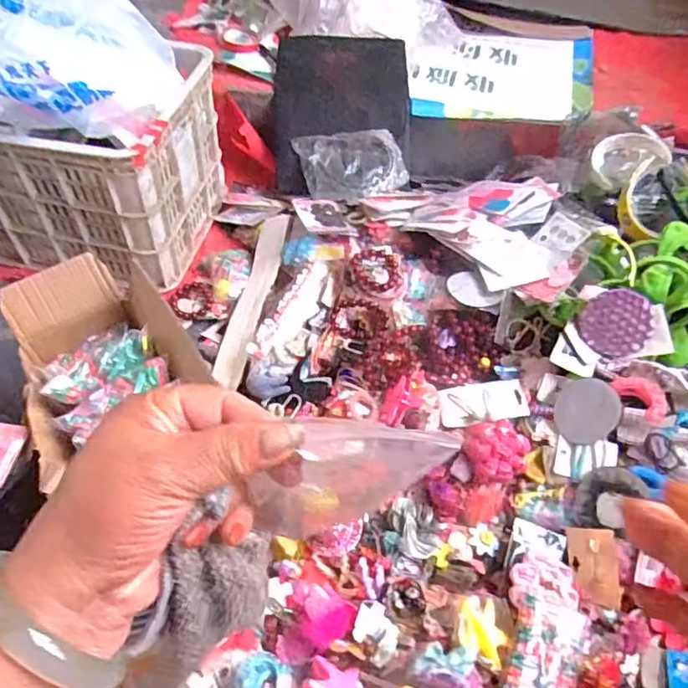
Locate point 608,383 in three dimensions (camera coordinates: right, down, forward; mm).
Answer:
(374, 56, 834)

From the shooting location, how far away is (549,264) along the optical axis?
3.105 ft

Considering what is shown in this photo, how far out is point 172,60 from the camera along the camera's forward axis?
3.312 ft

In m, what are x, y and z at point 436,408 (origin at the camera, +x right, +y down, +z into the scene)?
(0.137, 0.096, 0.872)

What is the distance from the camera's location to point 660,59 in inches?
51.83

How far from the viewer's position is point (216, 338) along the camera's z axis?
104.0cm

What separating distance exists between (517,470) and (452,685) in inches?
11.37

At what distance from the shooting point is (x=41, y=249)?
108.4 cm

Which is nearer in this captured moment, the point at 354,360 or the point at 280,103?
the point at 354,360

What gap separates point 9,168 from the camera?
0.934m

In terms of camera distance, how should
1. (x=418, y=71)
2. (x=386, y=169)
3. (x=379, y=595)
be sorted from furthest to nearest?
(x=418, y=71) → (x=386, y=169) → (x=379, y=595)

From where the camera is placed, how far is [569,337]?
2.832ft

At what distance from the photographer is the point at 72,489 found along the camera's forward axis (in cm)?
23.2

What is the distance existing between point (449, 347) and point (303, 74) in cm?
67.8

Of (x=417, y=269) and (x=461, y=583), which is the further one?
(x=417, y=269)

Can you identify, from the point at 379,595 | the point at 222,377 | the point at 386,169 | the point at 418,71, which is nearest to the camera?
the point at 379,595

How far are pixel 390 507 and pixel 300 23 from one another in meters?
1.084

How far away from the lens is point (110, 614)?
240 mm

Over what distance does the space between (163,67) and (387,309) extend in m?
0.559

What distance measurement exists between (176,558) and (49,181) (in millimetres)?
869

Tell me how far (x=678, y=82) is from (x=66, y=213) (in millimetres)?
1280

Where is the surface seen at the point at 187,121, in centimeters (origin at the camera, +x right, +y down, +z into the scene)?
(-27.1, -38.6, 102.2)
